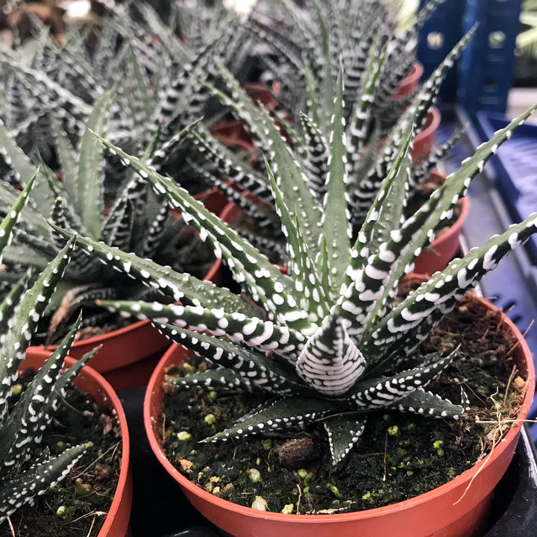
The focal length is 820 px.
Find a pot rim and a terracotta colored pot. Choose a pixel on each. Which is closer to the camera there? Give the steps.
Pot rim: at (352, 514), depth ~ 18.6 cm
Terracotta colored pot: at (127, 348), depth ~ 26.3 cm
Comparison: 18.6 < 26.3
Answer: pot rim
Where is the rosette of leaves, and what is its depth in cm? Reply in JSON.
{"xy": [318, 147], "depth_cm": 25.3}
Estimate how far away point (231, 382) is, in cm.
21.5
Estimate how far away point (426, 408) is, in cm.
19.9
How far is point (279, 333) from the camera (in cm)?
18.4
